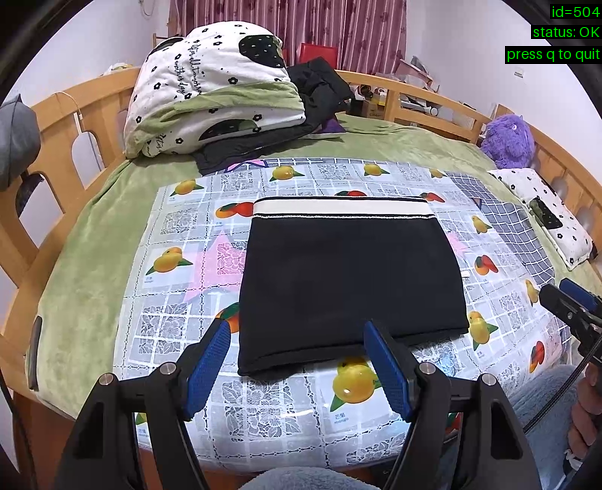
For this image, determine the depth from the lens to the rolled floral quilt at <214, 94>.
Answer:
49.8 cm.
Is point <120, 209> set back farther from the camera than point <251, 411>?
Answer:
Yes.
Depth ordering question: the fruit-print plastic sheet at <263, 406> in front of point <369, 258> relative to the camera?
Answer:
Yes.
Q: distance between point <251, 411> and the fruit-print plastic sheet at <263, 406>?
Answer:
1.5 cm.
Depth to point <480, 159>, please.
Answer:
89.6 cm.
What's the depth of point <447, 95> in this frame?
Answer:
139.4 cm.
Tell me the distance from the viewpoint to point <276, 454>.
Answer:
18.6 cm.
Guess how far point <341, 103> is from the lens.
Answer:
70.4 cm.
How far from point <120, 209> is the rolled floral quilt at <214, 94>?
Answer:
40.6 cm.
